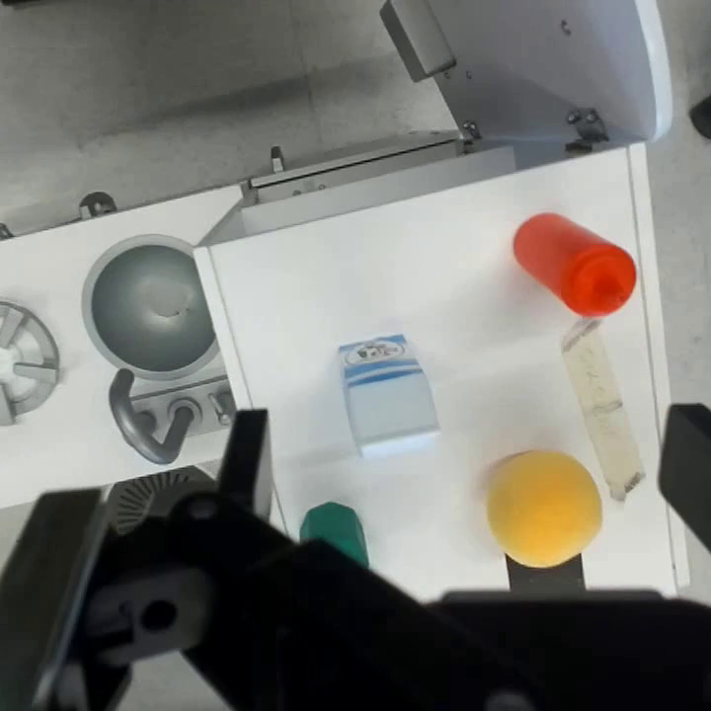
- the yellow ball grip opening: 0.062 m
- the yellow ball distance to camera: 0.397 m
